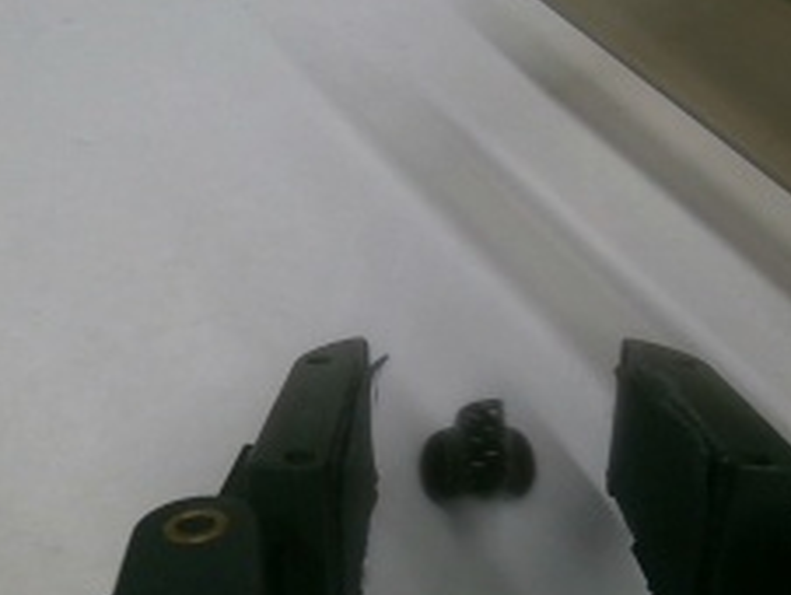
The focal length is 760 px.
> For a two-finger grasp, how wide is the small black screw at <477, 453> in cm?
1.7
> How far does the small black screw at <477, 453> lie from the point of view of this shot in cm?
11.4
